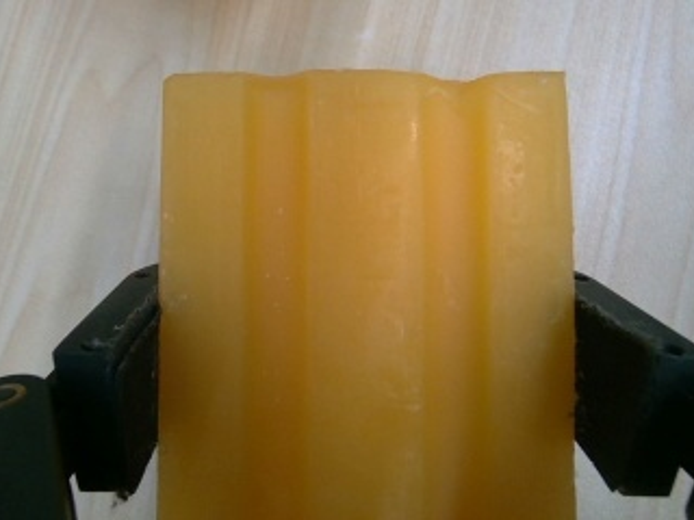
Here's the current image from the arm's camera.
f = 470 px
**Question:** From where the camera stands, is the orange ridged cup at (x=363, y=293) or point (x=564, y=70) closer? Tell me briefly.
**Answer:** It's the orange ridged cup at (x=363, y=293).

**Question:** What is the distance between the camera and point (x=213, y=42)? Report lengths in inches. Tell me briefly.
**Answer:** Roughly 6.1 inches.

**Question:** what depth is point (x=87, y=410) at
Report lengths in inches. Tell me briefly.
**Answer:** About 2.5 inches.

